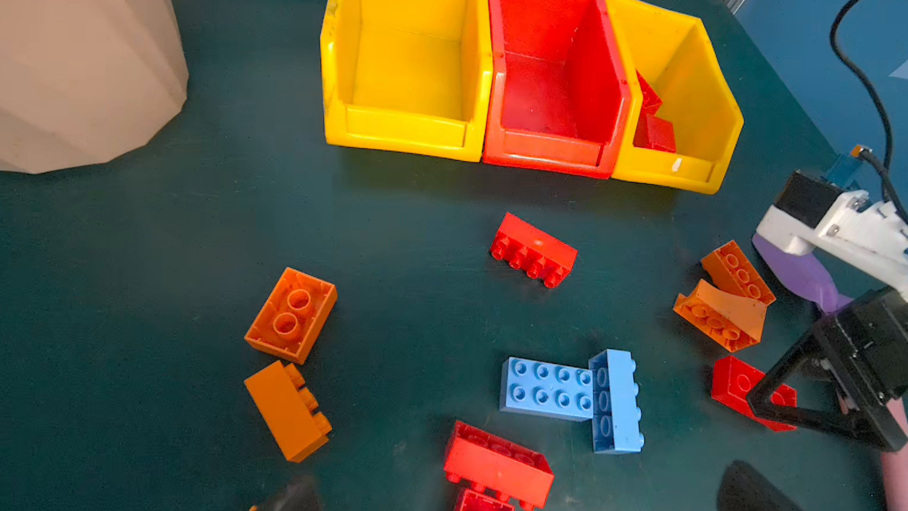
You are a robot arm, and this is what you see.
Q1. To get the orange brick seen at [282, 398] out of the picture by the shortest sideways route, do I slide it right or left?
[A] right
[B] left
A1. [B]

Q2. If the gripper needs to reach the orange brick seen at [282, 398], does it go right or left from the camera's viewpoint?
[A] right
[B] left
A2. [B]

